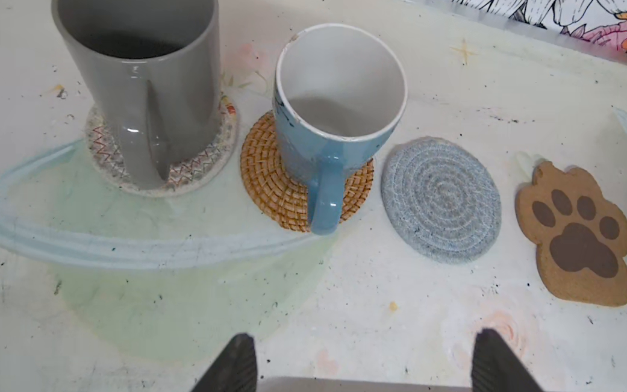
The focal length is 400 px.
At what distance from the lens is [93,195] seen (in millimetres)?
308

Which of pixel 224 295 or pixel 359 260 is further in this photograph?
pixel 359 260

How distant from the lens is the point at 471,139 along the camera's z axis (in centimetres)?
37.6

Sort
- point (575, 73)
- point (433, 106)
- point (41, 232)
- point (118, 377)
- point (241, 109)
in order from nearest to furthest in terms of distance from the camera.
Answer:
point (118, 377) < point (41, 232) < point (241, 109) < point (433, 106) < point (575, 73)

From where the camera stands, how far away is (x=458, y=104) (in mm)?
389

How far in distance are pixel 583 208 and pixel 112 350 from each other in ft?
1.274

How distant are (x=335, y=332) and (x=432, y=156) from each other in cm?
16.0

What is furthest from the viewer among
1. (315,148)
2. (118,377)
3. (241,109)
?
(241,109)

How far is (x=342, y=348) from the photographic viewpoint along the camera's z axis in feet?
0.971

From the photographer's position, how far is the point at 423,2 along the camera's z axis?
445 millimetres

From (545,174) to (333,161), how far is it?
247 mm

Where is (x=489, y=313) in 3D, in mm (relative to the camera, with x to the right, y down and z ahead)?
(140, 84, 319)

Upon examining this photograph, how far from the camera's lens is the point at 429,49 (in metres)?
0.409

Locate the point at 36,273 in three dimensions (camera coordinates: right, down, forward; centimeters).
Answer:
(-16.7, 4.1, 28.8)

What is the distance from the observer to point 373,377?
29.3 cm

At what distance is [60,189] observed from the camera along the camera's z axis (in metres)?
0.306

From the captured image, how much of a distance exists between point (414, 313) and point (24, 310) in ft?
0.811

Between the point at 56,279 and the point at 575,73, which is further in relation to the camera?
the point at 575,73

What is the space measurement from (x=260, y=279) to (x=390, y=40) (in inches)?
10.12

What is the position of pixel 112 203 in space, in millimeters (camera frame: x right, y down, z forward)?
(-136, 2, 308)

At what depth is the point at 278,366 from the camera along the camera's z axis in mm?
288

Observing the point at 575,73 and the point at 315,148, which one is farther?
the point at 575,73

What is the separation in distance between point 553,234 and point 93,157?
0.374m
